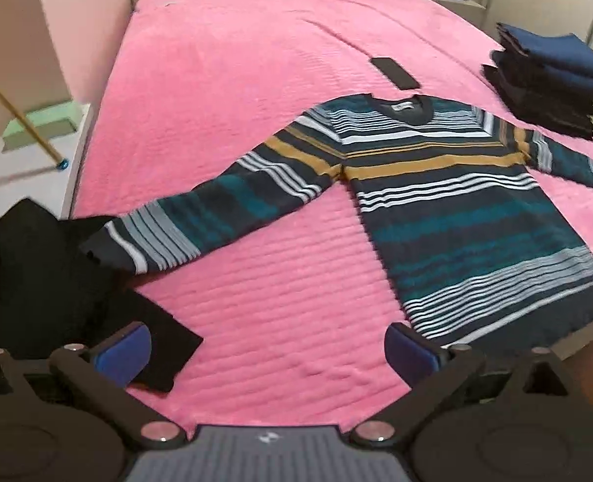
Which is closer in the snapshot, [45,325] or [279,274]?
[45,325]

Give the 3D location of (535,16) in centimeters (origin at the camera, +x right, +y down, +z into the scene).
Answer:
(144.9, -132.5, 150.2)

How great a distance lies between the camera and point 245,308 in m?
0.47

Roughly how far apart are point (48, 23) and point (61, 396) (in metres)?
0.77

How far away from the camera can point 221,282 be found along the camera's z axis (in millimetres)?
493

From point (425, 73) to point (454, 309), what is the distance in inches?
28.21

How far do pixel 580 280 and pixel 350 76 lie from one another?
2.302 feet

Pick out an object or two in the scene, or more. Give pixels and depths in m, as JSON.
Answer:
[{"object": "sweater", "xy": [461, 199], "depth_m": 0.591}]

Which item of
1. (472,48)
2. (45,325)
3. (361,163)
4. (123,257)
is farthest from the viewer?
(472,48)

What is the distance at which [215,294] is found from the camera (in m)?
0.48

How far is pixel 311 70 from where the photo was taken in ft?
2.81

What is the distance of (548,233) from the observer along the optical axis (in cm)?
56.8

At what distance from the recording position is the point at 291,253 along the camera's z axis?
52.8 centimetres

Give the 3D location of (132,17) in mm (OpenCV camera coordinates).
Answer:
(-632, -888, 1136)

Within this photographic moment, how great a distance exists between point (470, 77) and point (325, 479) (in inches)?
44.73

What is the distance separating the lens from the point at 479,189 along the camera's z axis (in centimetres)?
60.5

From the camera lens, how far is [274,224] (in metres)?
0.56

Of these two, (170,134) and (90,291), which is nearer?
(90,291)
